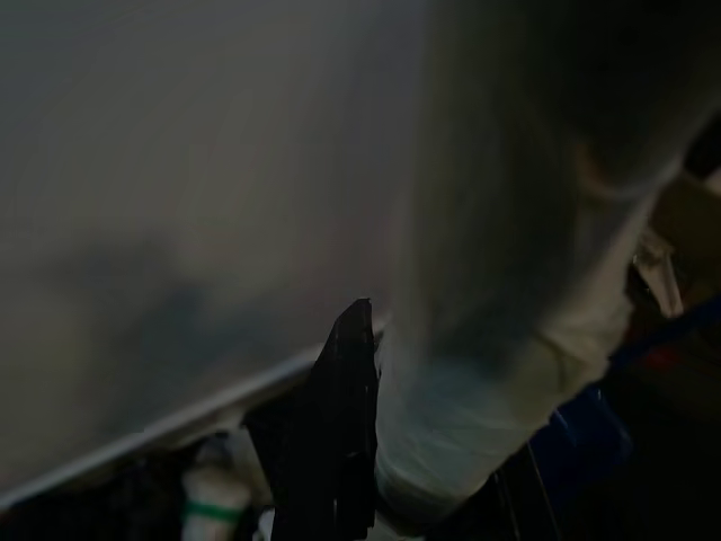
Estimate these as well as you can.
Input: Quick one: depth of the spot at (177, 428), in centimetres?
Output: 62.7 centimetres.
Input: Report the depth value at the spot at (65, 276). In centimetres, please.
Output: 34.5 centimetres.
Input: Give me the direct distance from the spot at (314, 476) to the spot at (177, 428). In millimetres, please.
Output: 646 millimetres.
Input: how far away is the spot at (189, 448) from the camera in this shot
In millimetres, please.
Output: 651 millimetres.
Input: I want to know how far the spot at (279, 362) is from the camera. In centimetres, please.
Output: 66.5 centimetres.
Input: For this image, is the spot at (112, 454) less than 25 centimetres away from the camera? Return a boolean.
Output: False
